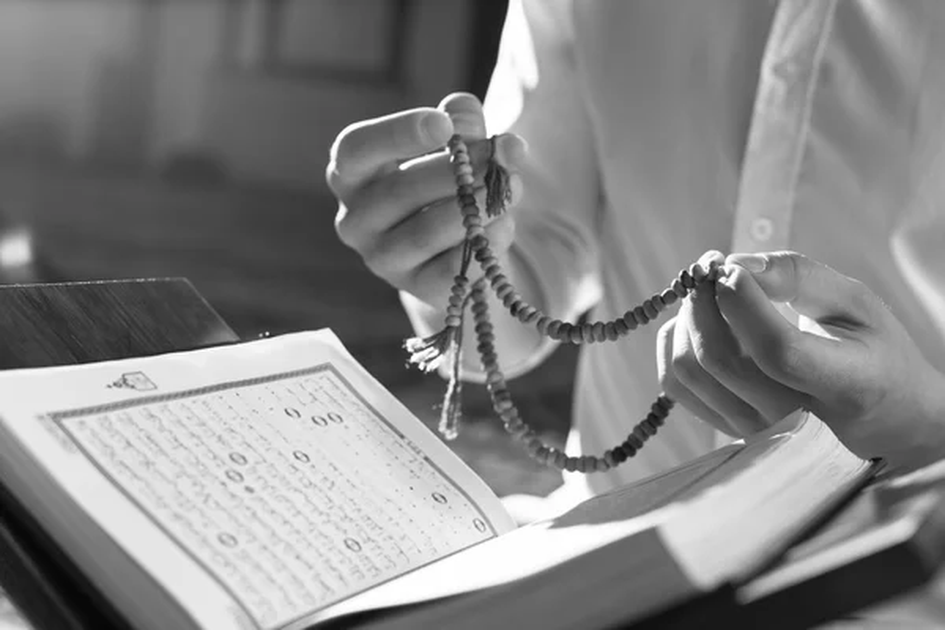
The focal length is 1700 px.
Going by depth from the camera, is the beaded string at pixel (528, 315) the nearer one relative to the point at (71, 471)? nope
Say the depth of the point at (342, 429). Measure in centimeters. about 63.1cm
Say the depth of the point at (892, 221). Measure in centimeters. about 82.1cm
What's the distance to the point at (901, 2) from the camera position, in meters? about 0.807m
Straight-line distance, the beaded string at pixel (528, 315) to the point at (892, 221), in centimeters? about 21.1cm
